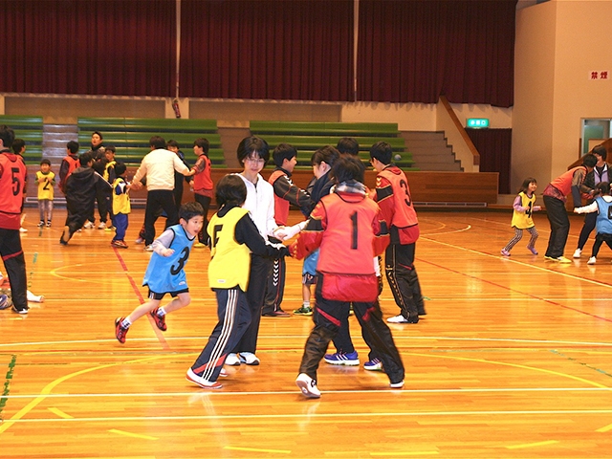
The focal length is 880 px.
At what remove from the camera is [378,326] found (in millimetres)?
5219

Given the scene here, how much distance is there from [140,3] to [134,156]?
15.3ft

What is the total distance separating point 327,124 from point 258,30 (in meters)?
3.40

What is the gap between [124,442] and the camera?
166 inches

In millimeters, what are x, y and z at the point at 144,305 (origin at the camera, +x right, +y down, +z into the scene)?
(-1184, 559, 6480)

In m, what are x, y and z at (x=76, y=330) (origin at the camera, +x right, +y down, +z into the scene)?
(-1.83, 0.80, 7.01)

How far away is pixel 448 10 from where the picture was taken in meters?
26.2

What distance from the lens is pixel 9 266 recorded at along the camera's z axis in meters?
7.43

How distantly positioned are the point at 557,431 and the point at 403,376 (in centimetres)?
109

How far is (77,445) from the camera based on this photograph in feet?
13.6

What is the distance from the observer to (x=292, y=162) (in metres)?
7.35

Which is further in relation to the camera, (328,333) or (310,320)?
(310,320)

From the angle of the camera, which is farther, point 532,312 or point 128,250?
point 128,250

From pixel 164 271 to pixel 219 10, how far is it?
66.4ft

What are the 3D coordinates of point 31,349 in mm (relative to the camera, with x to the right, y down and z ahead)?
(-1950, 851, 6254)

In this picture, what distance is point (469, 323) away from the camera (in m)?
7.62

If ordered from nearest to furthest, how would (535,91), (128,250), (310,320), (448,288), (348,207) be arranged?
(348,207)
(310,320)
(448,288)
(128,250)
(535,91)

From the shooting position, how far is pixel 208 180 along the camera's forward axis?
1290 centimetres

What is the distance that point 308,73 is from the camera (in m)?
25.9

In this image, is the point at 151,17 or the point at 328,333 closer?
the point at 328,333

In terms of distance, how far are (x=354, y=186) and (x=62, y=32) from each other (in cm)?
2169

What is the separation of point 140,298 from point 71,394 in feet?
11.8

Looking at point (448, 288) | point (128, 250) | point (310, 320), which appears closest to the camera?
point (310, 320)
